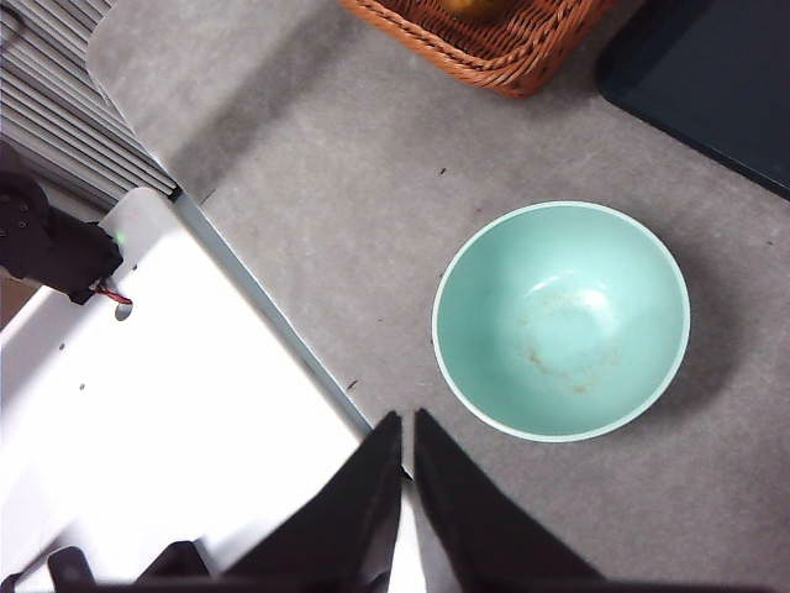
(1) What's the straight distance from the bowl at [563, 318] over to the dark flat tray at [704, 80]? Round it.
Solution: Estimated: 16 cm.
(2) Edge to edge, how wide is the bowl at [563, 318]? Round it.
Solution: I'd say 12 cm.
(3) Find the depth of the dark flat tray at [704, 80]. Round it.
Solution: Approximately 33 cm.
